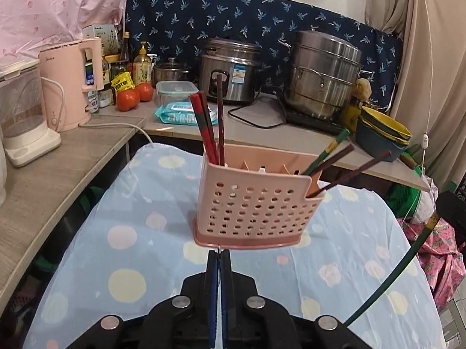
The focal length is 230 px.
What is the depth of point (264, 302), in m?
0.077
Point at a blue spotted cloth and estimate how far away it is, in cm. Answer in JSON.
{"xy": [131, 255], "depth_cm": 31.1}
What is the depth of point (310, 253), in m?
0.367
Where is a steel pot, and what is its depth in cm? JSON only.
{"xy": [171, 70], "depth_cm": 91.3}
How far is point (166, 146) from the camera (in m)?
0.582
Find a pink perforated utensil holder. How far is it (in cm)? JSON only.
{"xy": [252, 202], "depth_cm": 30.0}
